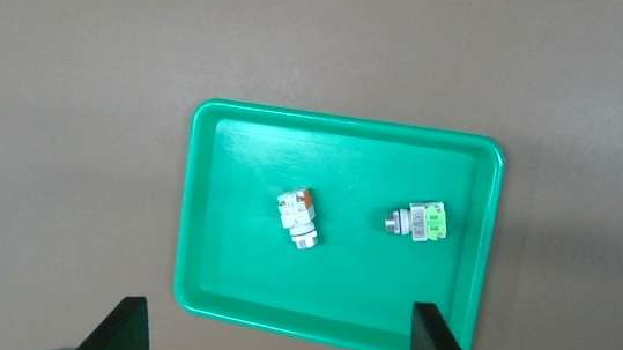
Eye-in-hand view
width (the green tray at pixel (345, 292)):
13 in
